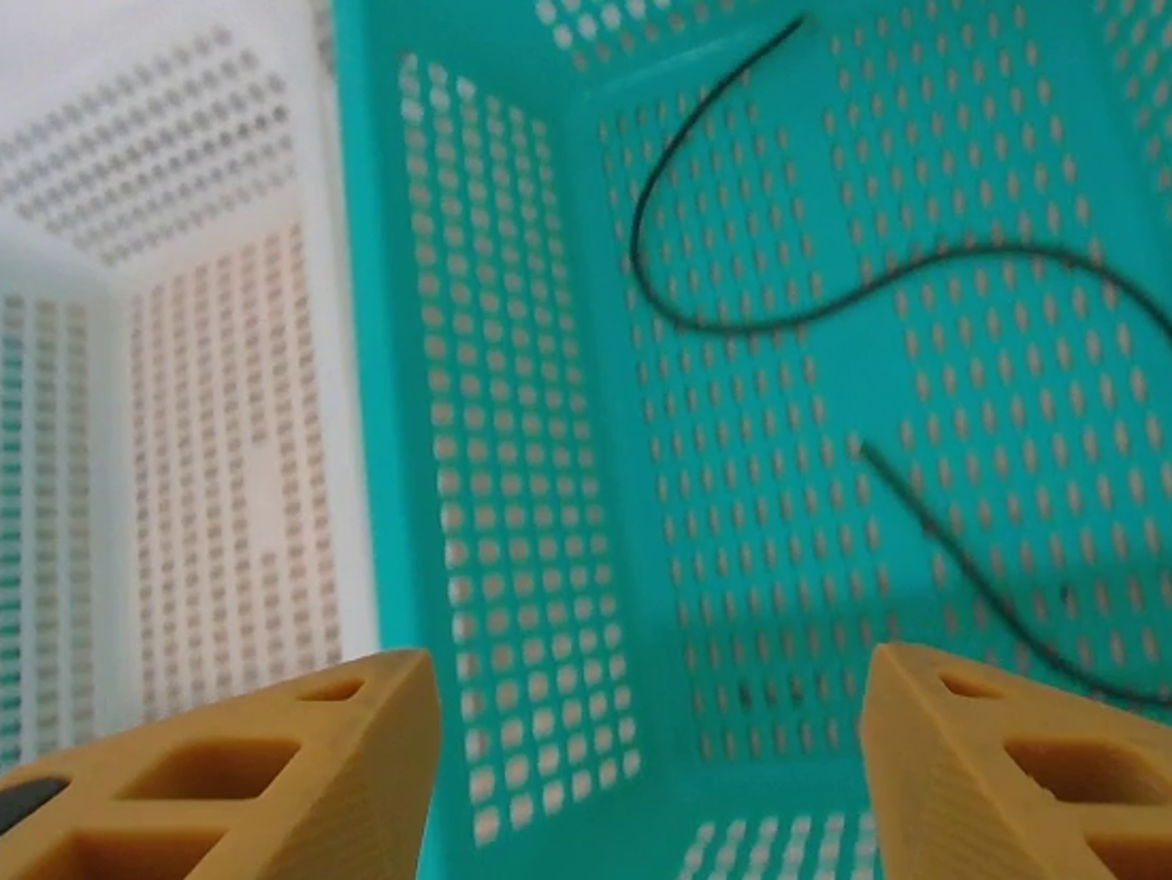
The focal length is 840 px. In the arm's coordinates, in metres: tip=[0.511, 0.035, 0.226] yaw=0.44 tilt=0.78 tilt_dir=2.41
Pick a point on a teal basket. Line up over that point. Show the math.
Teal basket: pixel (646, 557)
Spot straight below the gripper: (875, 622)
Offset right in the image ~ -0.081 m
Offset up in the image ~ 0.021 m
Image right, in the arm's axes = (cos(yaw), sin(yaw)) = (cos(0.44), sin(0.44)) = (0.905, 0.426)
Image up, in the arm's axes = (-sin(yaw), cos(yaw)) = (-0.426, 0.905)
Move = offset right * image right + offset up * image up = -0.081 * (0.905, 0.426) + 0.021 * (-0.426, 0.905) = (-0.082, -0.016) m
New position = tip + move = (0.511, 0.035) + (-0.082, -0.016) = (0.429, 0.019) m
Length of the move = sqrt((-0.082)**2 + (-0.016)**2) = 0.084 m
Lined up before moving (within 0.02 m)? 0.084 >= 0.02, so no
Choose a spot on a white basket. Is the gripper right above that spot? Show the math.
White basket: pixel (169, 559)
Spot straight below the gripper: (875, 622)
Offset right in the image ~ -0.325 m
Offset up in the image ~ 0.023 m
Image right, in the arm's axes = (cos(yaw), sin(yaw)) = (cos(0.44), sin(0.44)) = (0.905, 0.426)
Image up, in the arm's axes = (-sin(yaw), cos(yaw)) = (-0.426, 0.905)
Move = offset right * image right + offset up * image up = -0.325 * (0.905, 0.426) + 0.023 * (-0.426, 0.905) = (-0.304, -0.118) m
New position = tip + move = (0.511, 0.035) + (-0.304, -0.118) = (0.207, -0.083) m
Length of the move = sqrt((-0.304)**2 + (-0.118)**2) = 0.326 m
Lined up (within 0.02 m)? 0.326 >= 0.02, so no
